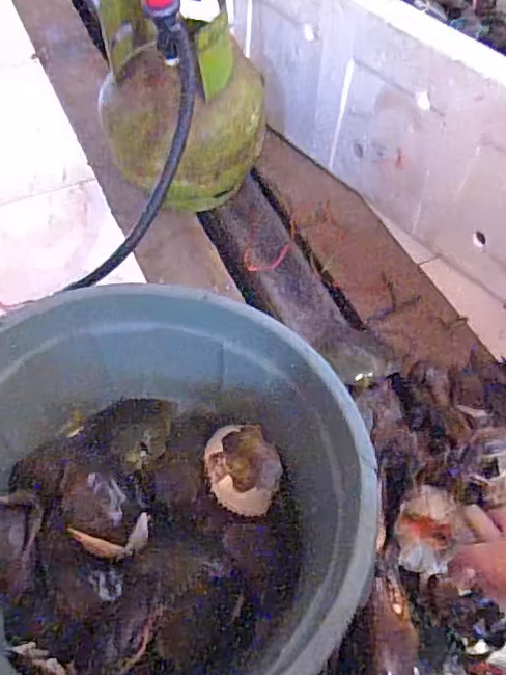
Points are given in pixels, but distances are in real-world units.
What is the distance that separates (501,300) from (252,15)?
594mm

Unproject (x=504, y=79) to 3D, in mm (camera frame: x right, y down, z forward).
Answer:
(287, -294, 690)

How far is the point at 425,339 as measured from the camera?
850mm

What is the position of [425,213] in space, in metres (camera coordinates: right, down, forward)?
(0.257, -0.185, 0.896)

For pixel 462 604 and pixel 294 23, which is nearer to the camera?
pixel 462 604

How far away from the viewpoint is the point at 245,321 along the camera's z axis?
0.626m

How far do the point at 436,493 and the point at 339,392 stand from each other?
17.6cm

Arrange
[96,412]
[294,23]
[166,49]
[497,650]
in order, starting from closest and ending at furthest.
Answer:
[497,650] < [96,412] < [166,49] < [294,23]

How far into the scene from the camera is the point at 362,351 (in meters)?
0.811

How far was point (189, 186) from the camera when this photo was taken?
0.873 m

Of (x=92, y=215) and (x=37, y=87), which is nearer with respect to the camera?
(x=92, y=215)

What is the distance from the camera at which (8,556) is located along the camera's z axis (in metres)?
0.622

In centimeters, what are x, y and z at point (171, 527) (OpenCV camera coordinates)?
(-9.0, 21.0, 65.1)

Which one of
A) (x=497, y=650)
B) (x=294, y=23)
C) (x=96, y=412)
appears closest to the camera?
(x=497, y=650)

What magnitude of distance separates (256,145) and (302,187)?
14.5cm

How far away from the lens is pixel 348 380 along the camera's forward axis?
78.2 centimetres

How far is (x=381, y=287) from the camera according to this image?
2.973ft

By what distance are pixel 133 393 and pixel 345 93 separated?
1.791 feet

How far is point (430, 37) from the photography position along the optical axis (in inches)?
28.95

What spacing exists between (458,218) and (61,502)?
2.143 ft

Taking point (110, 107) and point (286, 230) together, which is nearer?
point (110, 107)

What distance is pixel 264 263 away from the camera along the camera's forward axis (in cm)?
91.0

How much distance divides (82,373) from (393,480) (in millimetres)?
373
